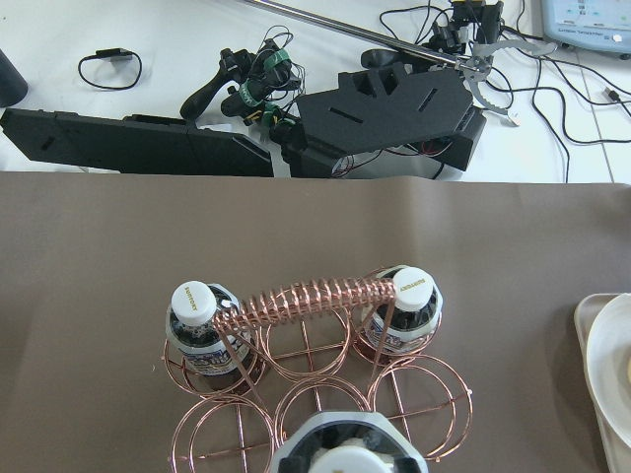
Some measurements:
ok so the surface at (395, 40) and the surface at (19, 206), which one is further away from the camera in this shot
Reply in plain English. -> Of the surface at (395, 40) and the surface at (19, 206), the camera is farther from the surface at (395, 40).
How far from the camera would you say the surface at (90, 107) is? Reply in plain English. -> The surface at (90, 107) appears at a camera distance of 80.6 cm.
Camera distance of the surface at (459, 172)? Reply in plain English. -> The z-distance from the camera to the surface at (459, 172) is 74.8 cm.
For this image, determine the depth of the surface at (102, 36). Reply in plain English. -> The distance from the camera to the surface at (102, 36) comes out to 87.0 cm.
camera to the surface at (68, 425) distance pls
Reply in plain English. -> In camera coordinates, the surface at (68, 425) has a depth of 49.7 cm.
Could you estimate how far the surface at (86, 28) is from the camera? Reply in plain English. -> The surface at (86, 28) sits 87.9 cm from the camera.
